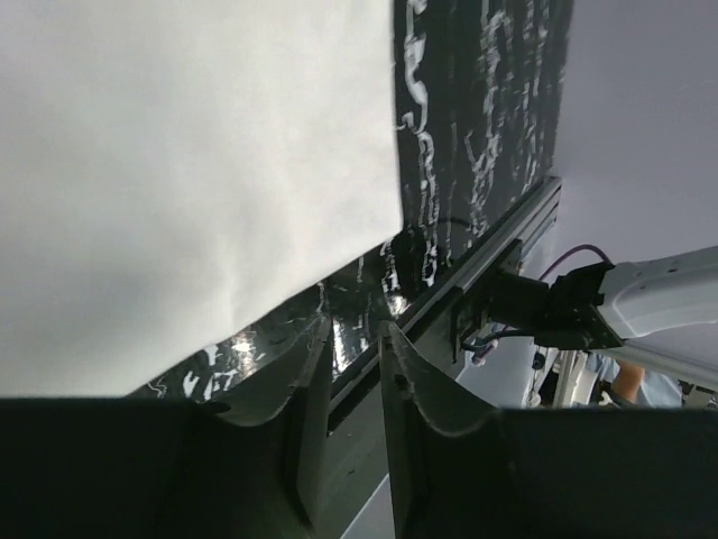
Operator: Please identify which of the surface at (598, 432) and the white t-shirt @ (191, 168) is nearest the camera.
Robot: Checking the surface at (598, 432) against the white t-shirt @ (191, 168), the one with less depth is the surface at (598, 432).
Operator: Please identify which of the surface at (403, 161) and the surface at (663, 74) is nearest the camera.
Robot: Checking the surface at (403, 161) against the surface at (663, 74), the one with less depth is the surface at (403, 161).
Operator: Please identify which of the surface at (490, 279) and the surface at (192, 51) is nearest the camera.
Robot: Checking the surface at (490, 279) against the surface at (192, 51), the one with less depth is the surface at (192, 51).
